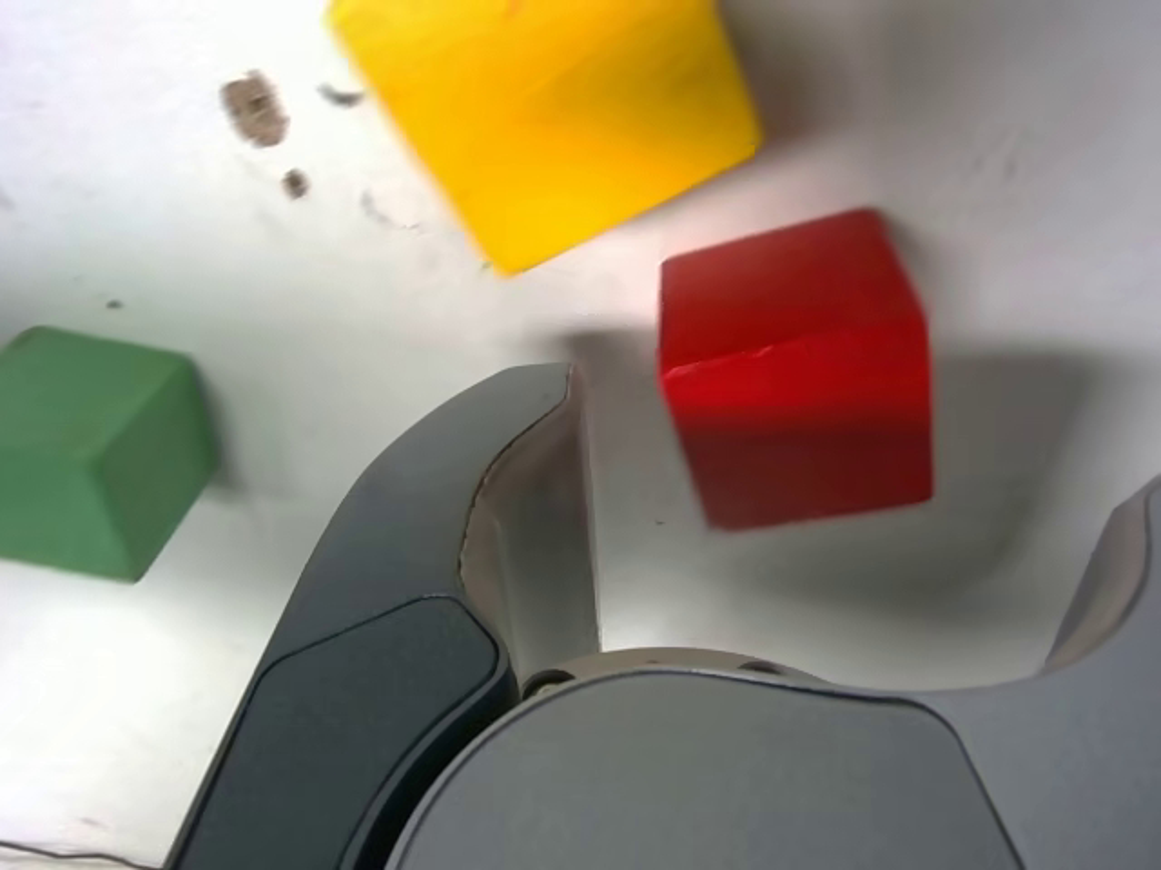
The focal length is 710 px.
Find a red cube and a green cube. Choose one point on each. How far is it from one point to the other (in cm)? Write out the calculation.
Red cube: at (793, 363), depth ≈ 10.8 cm
Green cube: at (97, 448), depth ≈ 14.7 cm
Offset across the image ≈ 13.4 cm
Depth offset = 14.7 - 10.8 = 3.9 cm
Total distance = sqrt(offset across the image^2 + depth offset^2) = sqrt(13.4^2 + 3.9^2) = 14.0 cm
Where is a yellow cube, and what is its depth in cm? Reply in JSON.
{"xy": [546, 107], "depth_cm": 8.6}
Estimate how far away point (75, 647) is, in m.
0.273
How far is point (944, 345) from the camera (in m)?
0.147
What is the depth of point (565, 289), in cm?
14.8
